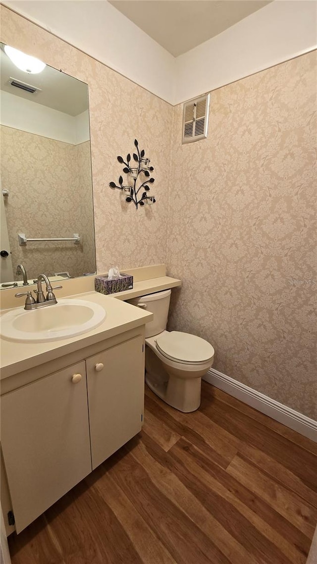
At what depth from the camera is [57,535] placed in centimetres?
94

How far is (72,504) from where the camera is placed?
1.04 m

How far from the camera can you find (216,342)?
69.7 inches

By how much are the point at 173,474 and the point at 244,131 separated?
6.51 ft

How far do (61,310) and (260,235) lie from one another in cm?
124

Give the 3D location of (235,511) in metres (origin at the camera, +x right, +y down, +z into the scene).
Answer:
(0.35, 1.03, 1.03)

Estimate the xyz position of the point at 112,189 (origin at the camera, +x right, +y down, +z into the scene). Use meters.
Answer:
(-0.30, -0.61, 1.50)

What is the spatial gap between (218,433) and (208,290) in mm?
933

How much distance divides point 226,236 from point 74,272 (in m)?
1.04

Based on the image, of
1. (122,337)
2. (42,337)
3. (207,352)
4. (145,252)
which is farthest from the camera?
(145,252)

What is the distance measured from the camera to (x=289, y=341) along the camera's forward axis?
141 cm

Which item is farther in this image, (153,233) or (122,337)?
(153,233)

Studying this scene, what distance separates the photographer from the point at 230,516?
1016 millimetres

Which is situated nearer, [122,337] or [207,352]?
[122,337]

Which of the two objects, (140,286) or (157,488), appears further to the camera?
(140,286)

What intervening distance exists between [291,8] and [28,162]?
155 centimetres

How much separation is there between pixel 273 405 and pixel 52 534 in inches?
53.0

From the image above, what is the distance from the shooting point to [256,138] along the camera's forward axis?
1.37m

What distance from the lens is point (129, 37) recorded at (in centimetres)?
140

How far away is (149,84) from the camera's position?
5.16 feet

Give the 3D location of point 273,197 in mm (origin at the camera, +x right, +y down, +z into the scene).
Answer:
(680, -496, 1352)

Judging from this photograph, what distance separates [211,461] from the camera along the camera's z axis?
49.1 inches

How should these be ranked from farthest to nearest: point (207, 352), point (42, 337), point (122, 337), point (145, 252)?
point (145, 252) → point (207, 352) → point (122, 337) → point (42, 337)
